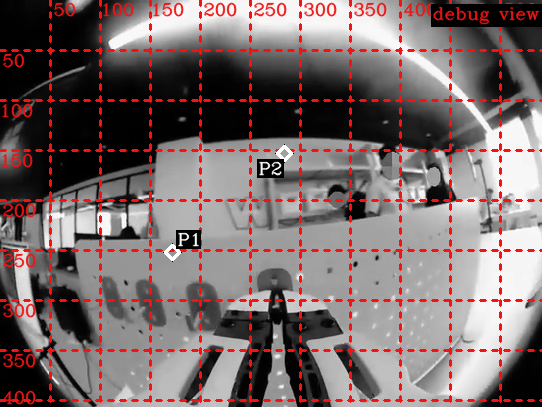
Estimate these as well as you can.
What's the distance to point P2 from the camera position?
2.74 m
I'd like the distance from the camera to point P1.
0.12 m
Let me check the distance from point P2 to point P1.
2.78 m
